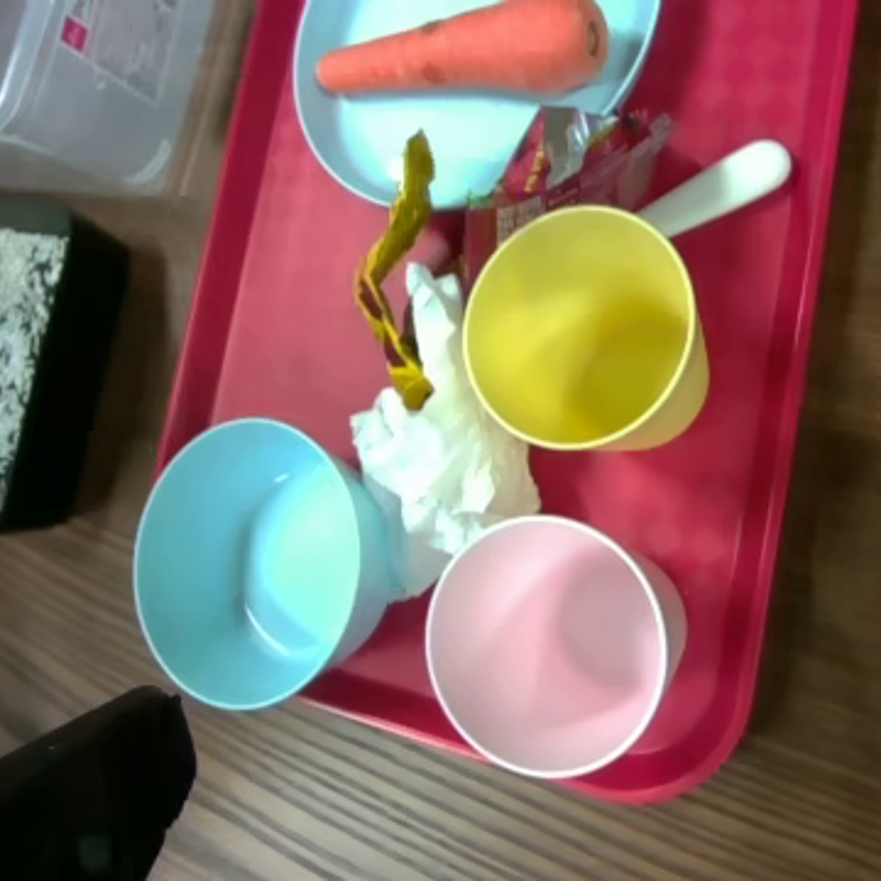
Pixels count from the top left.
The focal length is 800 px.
How far is the red tray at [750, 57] from where the fingertips are? 12.2 inches.
For alignment with the light blue bowl at [260, 549], would you move the gripper left or right? Left.
Still short of the light blue bowl at [260, 549] after the jaws advance 19 inches straight ahead? No.
